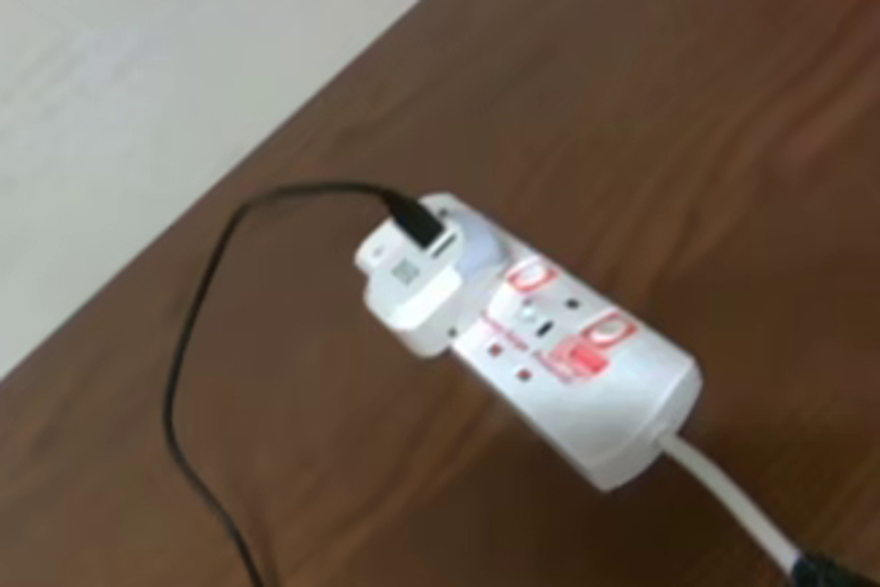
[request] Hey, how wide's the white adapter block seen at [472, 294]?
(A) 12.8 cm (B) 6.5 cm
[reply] B
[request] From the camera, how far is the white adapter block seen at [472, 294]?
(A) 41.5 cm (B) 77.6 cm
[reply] A
